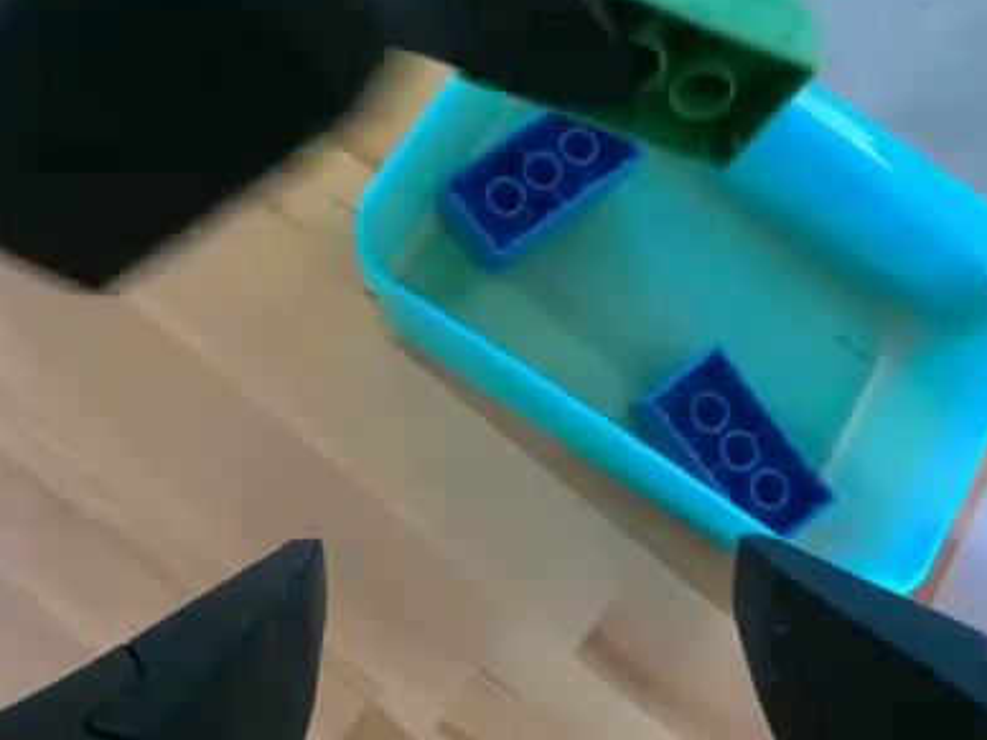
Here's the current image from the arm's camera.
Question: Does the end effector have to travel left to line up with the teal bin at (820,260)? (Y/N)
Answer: N.

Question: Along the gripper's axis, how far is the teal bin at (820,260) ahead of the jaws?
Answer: 21.6cm.

